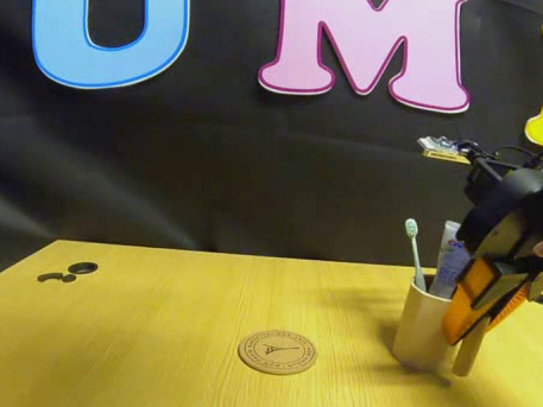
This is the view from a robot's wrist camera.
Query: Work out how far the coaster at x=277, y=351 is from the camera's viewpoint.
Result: ~408mm
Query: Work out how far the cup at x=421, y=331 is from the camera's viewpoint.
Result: ~378mm
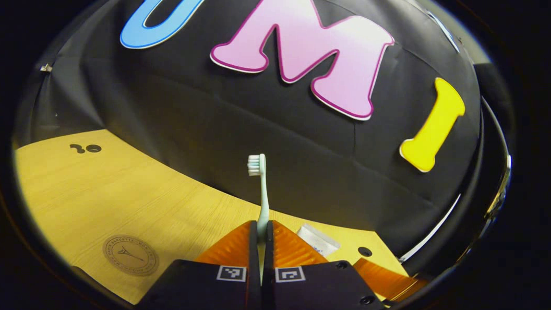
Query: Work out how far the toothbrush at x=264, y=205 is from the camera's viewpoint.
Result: ~146mm
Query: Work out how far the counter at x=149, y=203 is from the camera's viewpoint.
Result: ~271mm
